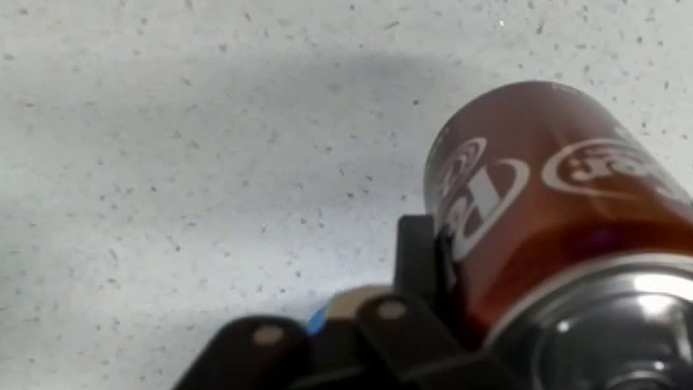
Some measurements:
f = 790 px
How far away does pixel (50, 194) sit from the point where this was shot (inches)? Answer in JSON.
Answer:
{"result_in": 11.6}
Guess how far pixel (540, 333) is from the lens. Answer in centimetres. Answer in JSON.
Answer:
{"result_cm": 11.9}
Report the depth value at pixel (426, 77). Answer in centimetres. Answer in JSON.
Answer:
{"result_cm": 27.0}
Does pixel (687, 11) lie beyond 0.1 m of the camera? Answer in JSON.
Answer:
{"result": true}
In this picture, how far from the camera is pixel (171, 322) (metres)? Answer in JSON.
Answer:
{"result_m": 0.319}
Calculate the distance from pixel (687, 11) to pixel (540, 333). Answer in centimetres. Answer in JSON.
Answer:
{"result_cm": 18.3}
